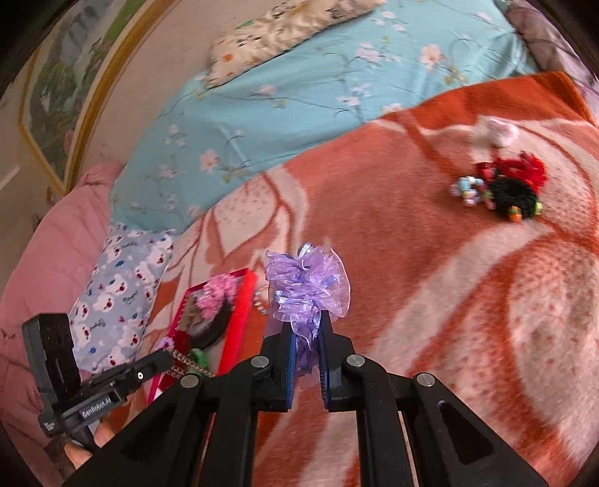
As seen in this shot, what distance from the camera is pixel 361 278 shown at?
27.0 cm

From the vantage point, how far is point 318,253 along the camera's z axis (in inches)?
4.93

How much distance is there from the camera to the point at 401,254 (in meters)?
0.247

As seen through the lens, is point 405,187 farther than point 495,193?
Yes

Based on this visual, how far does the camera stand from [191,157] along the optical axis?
0.504 meters

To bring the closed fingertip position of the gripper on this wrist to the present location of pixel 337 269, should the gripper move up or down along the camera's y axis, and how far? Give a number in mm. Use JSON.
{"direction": "up", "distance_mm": 30}

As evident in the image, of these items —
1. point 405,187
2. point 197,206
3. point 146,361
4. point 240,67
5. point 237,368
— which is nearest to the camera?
point 237,368

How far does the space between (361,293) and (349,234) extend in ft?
0.343

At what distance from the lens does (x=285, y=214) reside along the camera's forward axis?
46.1 cm

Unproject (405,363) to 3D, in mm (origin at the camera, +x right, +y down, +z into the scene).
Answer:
(87, 91, 169)

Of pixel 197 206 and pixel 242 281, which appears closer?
pixel 242 281

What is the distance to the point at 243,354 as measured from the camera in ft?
1.025

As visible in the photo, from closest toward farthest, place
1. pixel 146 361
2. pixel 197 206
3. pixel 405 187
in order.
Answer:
pixel 146 361 → pixel 405 187 → pixel 197 206

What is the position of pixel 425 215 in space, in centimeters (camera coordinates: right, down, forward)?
(14.7, -4.9, 24.8)

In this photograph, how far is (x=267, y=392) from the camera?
0.068 m

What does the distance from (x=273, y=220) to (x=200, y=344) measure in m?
0.280

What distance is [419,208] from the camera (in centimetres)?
26.0

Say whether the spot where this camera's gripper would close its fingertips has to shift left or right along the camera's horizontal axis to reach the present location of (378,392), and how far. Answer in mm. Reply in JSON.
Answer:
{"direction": "right", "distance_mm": 23}

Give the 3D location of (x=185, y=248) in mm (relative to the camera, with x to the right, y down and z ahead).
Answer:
(-362, -26, 641)

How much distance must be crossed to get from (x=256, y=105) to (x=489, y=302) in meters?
0.527

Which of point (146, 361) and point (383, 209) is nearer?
point (146, 361)

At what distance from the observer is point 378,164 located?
14.29 inches

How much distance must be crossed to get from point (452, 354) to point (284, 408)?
0.500ft

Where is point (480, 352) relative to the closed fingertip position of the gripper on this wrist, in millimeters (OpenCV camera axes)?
(138, 39, 1)

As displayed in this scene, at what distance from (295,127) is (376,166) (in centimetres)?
20.5

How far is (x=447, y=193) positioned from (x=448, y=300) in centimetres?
14.4

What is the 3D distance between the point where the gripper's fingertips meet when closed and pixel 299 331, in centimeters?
2.6
